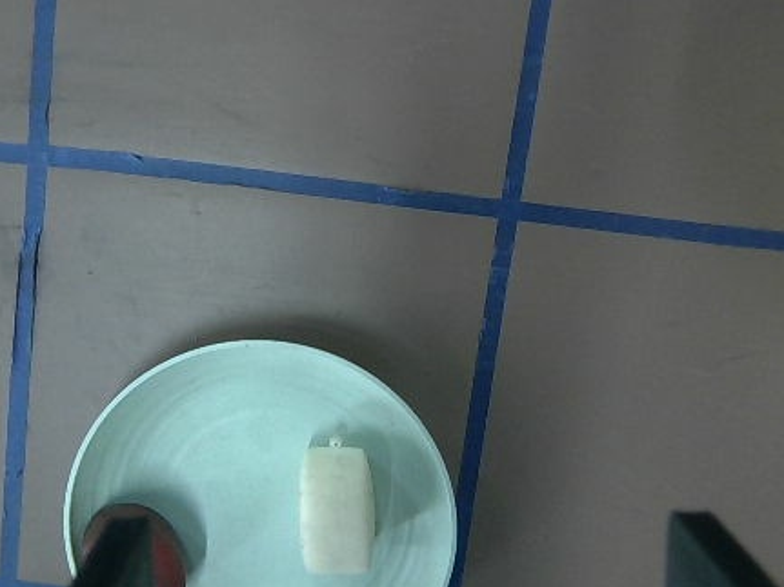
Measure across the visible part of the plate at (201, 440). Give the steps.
Actual size: about 19.6 cm
Opposite edges: (66, 503), (453, 503)
Apparent size = 453 - 66 = 387 px
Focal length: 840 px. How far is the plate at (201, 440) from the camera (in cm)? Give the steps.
Depth = focal length * actual size / apparent size = 840 * 19.6 / 387 = 42.5 cm
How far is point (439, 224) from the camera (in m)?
0.430
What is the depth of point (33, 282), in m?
0.438
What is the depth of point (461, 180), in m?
0.427
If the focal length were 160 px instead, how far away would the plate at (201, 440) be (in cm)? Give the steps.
Depth = focal length * actual size / apparent size = 160 * 19.6 / 387 = 8.1 cm
